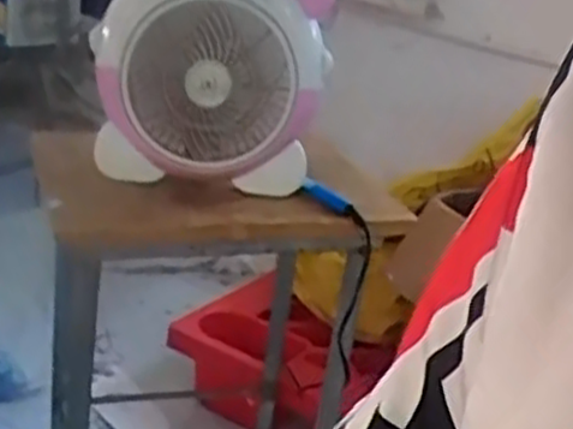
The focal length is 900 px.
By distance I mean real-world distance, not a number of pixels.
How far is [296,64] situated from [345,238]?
0.205 m

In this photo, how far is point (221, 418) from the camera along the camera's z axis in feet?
4.956

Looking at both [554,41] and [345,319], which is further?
[554,41]

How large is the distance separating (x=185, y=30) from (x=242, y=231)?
0.939 feet

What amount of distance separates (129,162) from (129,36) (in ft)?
0.473

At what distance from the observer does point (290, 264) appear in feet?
4.125

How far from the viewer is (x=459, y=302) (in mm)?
343

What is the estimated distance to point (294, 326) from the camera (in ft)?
4.621

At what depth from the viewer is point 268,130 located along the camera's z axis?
109.4cm

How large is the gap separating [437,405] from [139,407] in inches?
44.72

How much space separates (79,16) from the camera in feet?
6.759

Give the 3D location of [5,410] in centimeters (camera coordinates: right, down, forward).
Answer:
(-47.2, 32.9, 150.1)

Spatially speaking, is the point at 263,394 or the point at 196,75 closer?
the point at 196,75

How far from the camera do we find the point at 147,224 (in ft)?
3.167

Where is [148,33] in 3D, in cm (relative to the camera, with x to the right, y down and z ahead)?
(-16.0, -21.0, 103.5)

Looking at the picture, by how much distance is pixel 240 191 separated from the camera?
1034 mm

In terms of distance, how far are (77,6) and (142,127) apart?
42.91 inches

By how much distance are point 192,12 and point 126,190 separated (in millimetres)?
245

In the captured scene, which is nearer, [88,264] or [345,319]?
[88,264]

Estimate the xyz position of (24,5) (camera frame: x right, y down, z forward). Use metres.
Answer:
(-0.569, -0.454, 1.928)

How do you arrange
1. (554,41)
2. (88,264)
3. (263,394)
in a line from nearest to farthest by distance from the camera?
(88,264), (263,394), (554,41)

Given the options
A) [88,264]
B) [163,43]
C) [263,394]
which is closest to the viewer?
[88,264]

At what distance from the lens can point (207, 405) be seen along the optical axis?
1.484m
